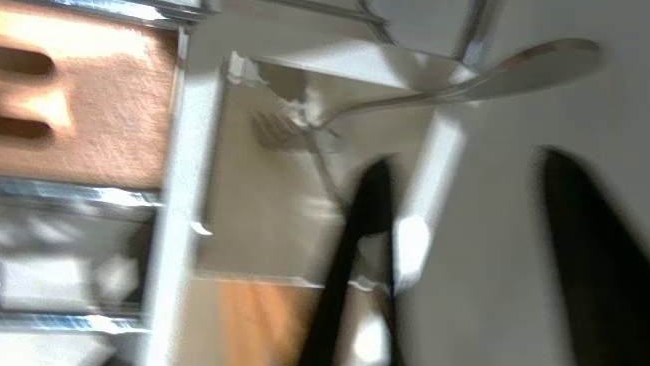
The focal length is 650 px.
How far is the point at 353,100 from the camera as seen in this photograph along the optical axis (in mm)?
200

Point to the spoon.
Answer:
(538, 70)

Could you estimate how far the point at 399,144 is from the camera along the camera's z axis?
0.207 m

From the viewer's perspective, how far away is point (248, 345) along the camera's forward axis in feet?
0.840

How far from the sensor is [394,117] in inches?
7.87
